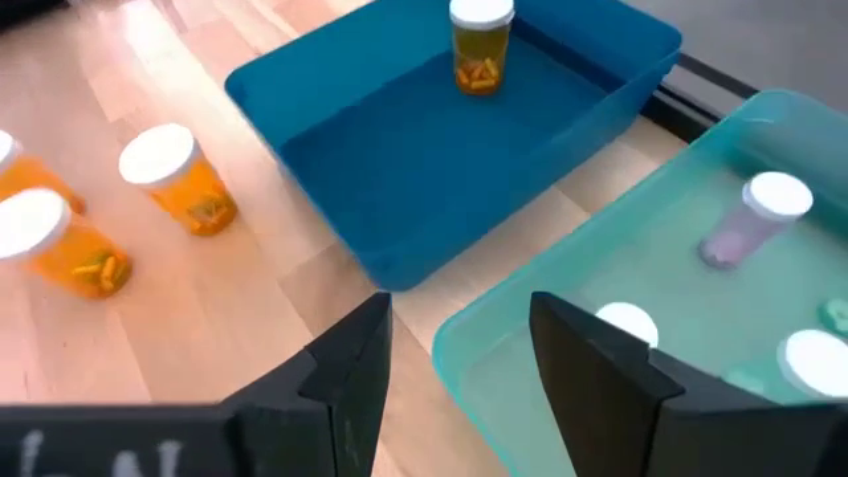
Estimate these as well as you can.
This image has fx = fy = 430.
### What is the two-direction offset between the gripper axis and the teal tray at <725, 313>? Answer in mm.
162 mm to the right; 70 mm down

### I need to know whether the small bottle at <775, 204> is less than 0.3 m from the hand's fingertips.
yes

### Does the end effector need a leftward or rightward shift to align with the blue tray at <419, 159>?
left

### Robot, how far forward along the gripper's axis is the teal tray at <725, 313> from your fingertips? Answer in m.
0.119 m

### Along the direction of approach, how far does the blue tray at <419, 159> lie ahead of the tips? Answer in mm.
228 mm

